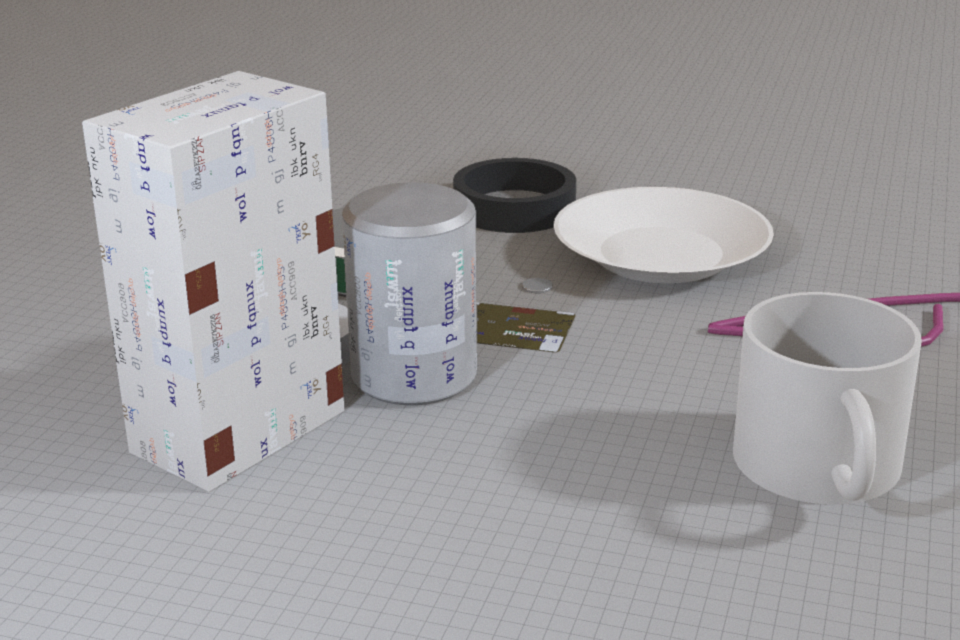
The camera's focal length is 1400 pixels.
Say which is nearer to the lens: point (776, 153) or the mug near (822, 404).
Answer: The mug near (822, 404), by the look of it.
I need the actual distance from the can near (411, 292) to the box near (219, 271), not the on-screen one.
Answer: Roughly 12.0 cm.
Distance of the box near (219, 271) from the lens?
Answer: Maybe 68.3 cm.
